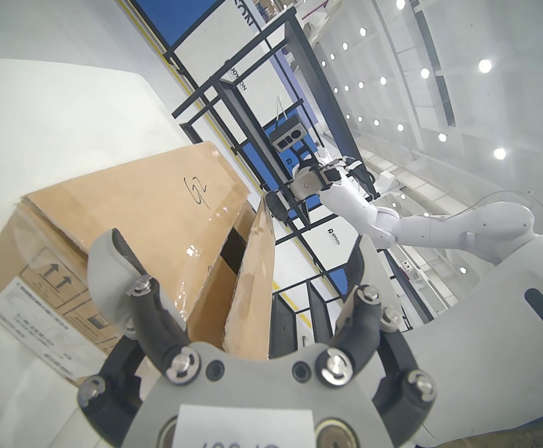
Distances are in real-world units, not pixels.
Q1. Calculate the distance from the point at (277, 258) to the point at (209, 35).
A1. 283.4 cm

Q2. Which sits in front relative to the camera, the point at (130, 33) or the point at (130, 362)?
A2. The point at (130, 362)

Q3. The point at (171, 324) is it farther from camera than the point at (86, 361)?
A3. No

